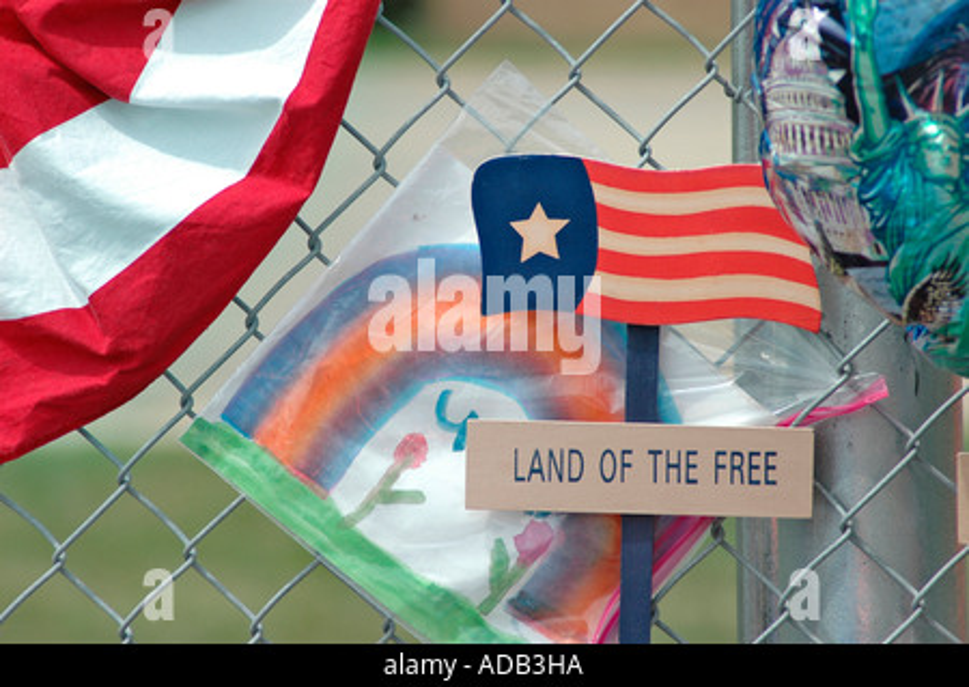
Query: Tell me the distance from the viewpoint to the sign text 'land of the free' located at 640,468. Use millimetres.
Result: about 1038 millimeters
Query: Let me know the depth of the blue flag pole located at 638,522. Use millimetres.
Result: about 1051 millimeters
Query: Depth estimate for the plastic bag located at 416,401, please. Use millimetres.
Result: about 1067 millimeters
